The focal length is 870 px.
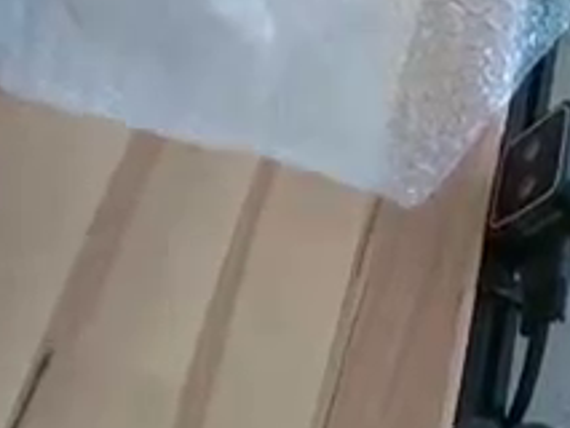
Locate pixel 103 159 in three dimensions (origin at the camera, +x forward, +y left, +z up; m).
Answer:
(0.309, 0.059, 0.017)

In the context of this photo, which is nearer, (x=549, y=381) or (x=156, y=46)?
(x=156, y=46)

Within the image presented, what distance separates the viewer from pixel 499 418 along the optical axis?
30.9 centimetres

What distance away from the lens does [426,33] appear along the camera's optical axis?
38.6 cm

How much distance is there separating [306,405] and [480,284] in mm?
90

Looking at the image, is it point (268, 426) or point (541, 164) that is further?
point (541, 164)

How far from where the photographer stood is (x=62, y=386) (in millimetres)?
269

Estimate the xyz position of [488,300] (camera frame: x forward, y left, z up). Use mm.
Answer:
(332, -80, -34)

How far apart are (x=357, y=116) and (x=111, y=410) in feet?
0.498

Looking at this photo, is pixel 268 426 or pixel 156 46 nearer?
pixel 268 426

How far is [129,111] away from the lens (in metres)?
0.320

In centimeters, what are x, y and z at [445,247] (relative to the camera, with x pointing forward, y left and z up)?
(33.7, -6.3, -1.3)

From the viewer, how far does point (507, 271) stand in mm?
333

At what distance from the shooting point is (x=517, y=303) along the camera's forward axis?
327mm

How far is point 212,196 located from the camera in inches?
12.42

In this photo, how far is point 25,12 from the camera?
32.6 centimetres

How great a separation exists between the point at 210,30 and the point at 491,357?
16.4 cm

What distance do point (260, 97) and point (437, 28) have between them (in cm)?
9.8

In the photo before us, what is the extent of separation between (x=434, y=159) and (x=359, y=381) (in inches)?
4.11

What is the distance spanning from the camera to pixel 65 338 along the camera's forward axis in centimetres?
27.7

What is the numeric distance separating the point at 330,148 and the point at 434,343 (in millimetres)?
86

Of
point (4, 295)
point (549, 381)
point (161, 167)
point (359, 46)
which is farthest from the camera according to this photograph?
point (549, 381)

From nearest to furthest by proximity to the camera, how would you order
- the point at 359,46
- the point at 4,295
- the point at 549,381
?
the point at 4,295 → the point at 359,46 → the point at 549,381
